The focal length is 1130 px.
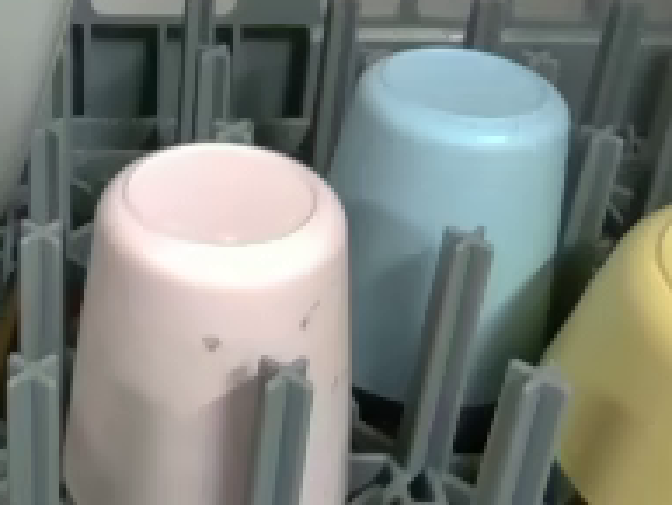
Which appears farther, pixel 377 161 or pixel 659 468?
pixel 377 161

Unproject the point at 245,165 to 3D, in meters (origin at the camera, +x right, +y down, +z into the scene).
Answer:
(-0.022, -0.021, 0.271)

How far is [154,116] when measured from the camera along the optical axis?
19.21 inches

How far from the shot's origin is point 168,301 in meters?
0.244

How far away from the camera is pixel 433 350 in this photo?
315 millimetres

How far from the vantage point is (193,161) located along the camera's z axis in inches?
10.62

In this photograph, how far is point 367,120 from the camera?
0.316 meters

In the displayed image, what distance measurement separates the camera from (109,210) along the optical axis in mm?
252

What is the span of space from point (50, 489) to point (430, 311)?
4.43 inches

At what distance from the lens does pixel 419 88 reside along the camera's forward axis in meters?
0.316

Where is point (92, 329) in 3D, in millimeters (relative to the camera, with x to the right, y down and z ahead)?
(-57, 18, 261)

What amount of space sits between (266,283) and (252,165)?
3.9 centimetres

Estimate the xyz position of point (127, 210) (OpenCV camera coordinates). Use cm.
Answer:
(-4.7, -0.9, 25.1)

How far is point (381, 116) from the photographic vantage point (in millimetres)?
311

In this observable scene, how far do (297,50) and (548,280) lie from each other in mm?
179

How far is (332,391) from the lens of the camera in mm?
275

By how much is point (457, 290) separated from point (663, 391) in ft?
0.185

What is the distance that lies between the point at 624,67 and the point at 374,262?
192 mm

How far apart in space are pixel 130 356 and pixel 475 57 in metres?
0.144
